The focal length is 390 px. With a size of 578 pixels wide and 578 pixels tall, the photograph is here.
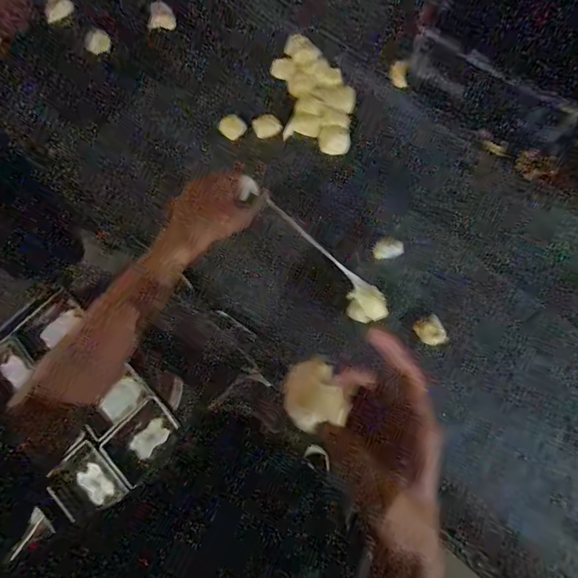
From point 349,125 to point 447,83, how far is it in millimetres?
182

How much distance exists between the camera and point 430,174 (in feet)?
2.14

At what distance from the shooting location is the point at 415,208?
637 millimetres

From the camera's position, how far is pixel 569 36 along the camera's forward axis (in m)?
0.58

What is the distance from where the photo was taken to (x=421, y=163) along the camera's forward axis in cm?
65.9

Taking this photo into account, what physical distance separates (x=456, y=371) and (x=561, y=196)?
320 mm

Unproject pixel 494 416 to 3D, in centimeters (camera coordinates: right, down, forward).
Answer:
(26.2, 16.2, 50.3)

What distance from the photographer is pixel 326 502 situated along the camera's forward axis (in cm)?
32.2

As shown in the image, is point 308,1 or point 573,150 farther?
point 308,1

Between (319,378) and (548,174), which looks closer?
(319,378)

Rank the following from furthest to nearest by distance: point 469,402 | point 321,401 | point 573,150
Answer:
1. point 573,150
2. point 469,402
3. point 321,401

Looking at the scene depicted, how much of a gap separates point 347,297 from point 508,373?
22.9 cm

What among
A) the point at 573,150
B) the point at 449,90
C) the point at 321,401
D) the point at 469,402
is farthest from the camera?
the point at 449,90

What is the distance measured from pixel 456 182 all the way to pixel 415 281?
190 millimetres

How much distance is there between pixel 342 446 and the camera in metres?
0.33

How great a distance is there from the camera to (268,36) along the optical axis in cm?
69.1

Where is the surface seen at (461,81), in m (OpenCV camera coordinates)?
(0.289, -0.347, 0.661)

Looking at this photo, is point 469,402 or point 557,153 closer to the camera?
point 469,402

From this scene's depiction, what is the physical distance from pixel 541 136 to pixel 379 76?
0.28m

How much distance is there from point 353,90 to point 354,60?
0.06 meters

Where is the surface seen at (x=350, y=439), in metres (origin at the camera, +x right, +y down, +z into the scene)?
(0.052, 0.127, 0.333)

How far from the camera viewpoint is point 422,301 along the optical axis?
23.09 inches

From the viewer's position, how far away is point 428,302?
58.3 centimetres
